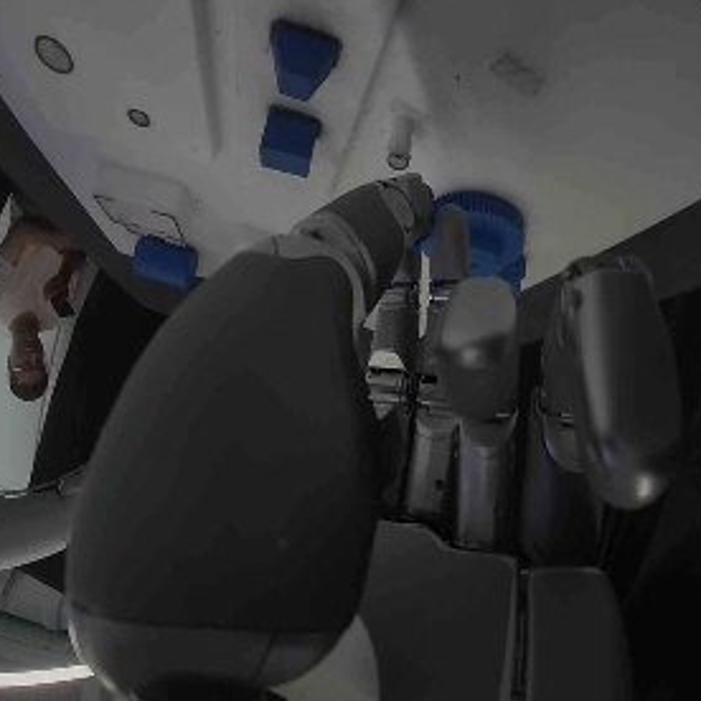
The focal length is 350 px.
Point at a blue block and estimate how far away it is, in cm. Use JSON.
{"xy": [303, 59], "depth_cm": 10.1}
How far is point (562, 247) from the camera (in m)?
0.190
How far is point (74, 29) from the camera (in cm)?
10.5
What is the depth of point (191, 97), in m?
0.143
